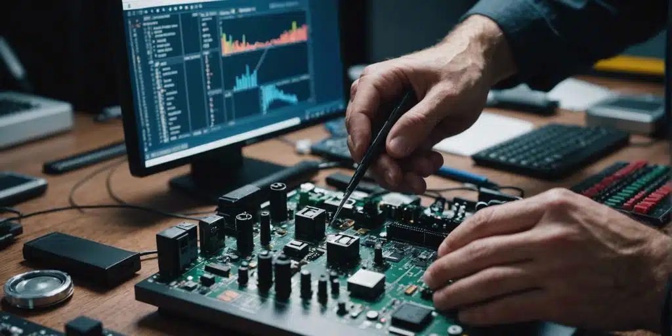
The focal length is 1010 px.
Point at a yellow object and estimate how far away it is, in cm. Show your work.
Position in the image: (633, 65)
Edges: (596, 63), (665, 66)
Apparent size = √((665 - 596)² + (66 - 63)²) = 69 px
True size ≈ 13.8 cm
Depth = focal length · true size / apparent size = 1010 · 13.8 / 69 = 202.0 cm
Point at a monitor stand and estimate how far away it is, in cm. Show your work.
Position in the image: (221, 174)
Edges: (170, 186), (284, 167)
Apparent size = √((284 - 170)² + (186 - 167)²) = 116 px
True size ≈ 15.9 cm
Depth = focal length · true size / apparent size = 1010 · 15.9 / 116 = 138.4 cm
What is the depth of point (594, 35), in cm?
146.7
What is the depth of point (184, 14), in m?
1.285
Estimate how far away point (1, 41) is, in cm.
180.6
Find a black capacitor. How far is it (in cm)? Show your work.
Position in the image: (283, 277)
Edges: (283, 254), (283, 299)
Apparent size = 299 - 254 = 45 px
True size ≈ 4.6 cm
Depth = focal length · true size / apparent size = 1010 · 4.6 / 45 = 103.2 cm
